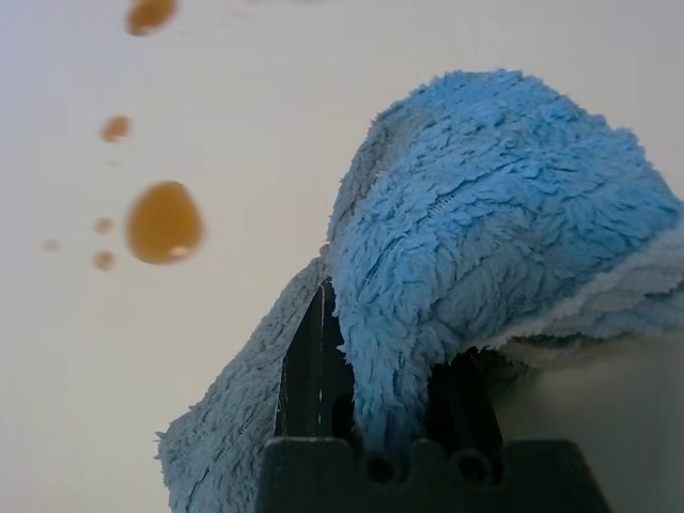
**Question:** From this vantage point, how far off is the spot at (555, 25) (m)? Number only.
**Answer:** 0.150

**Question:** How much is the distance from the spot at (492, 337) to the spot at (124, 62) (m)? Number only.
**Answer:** 0.223

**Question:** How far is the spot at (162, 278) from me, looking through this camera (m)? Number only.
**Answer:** 0.160

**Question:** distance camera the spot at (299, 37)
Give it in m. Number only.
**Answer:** 0.184

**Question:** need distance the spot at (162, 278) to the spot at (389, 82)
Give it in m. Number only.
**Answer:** 0.115

